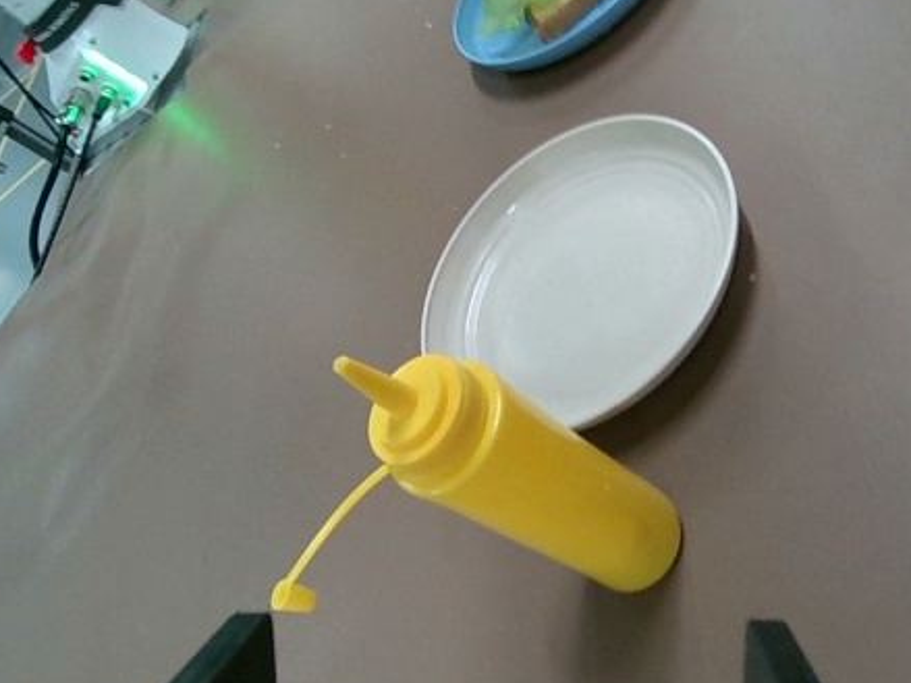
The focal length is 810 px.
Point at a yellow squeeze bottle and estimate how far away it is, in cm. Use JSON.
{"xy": [455, 434], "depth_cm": 23.4}
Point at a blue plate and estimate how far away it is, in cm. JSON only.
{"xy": [503, 50], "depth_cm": 60.8}
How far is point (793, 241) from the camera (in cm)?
38.7
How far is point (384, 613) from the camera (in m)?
0.42
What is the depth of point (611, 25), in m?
0.55
